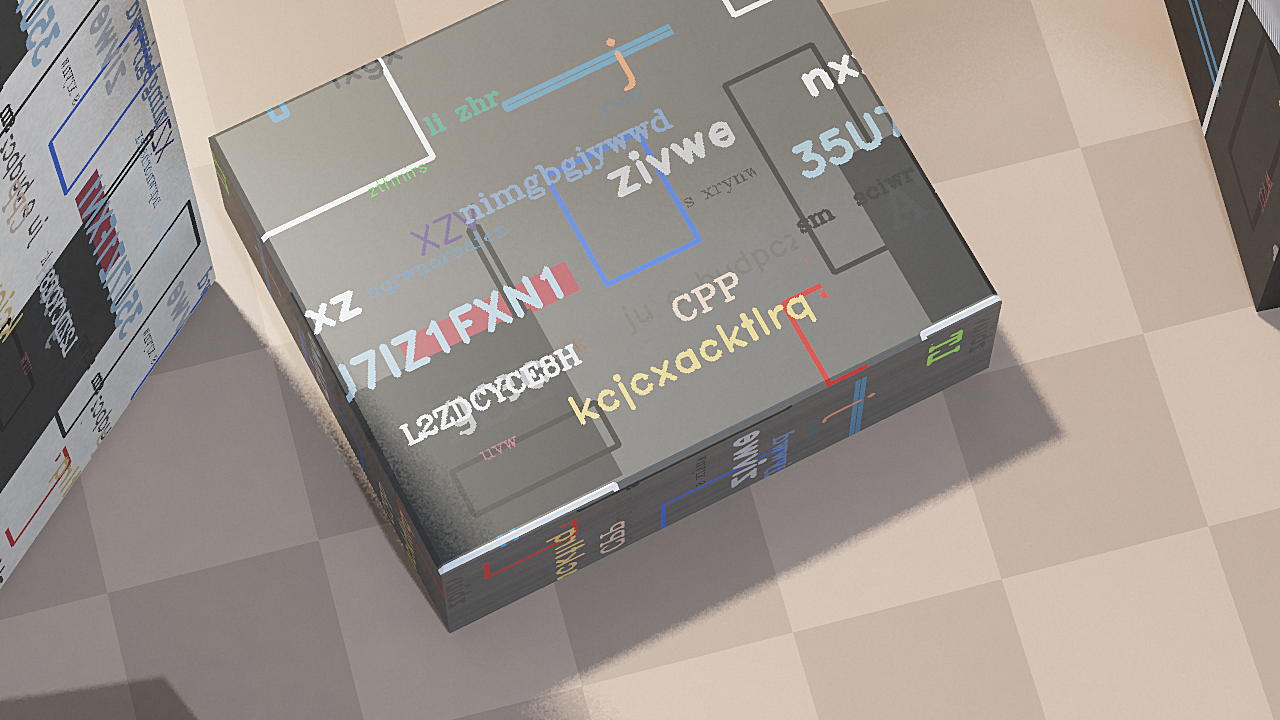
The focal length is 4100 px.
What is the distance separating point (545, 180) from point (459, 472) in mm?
44

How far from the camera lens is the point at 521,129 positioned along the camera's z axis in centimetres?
56.2

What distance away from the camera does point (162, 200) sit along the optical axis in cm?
54.3

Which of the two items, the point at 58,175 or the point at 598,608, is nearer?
the point at 58,175

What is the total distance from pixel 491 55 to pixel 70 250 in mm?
74

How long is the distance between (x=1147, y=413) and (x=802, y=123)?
0.210ft

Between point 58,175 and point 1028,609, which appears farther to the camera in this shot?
point 1028,609

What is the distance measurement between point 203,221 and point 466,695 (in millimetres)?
81

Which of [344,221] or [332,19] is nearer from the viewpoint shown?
[344,221]

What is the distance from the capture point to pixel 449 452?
0.544 metres

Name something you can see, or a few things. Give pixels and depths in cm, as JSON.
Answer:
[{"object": "box", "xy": [599, 271], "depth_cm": 55.4}]

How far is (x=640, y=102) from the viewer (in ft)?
1.849

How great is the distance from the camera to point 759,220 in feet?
1.827

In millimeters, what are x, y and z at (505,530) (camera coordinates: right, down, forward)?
(-18, 22, 540)

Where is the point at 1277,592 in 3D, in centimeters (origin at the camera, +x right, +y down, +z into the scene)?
(8.8, 3.2, 56.4)

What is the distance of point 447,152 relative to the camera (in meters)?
0.561

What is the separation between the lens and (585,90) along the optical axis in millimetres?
564

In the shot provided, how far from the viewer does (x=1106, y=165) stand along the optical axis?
1.929 feet
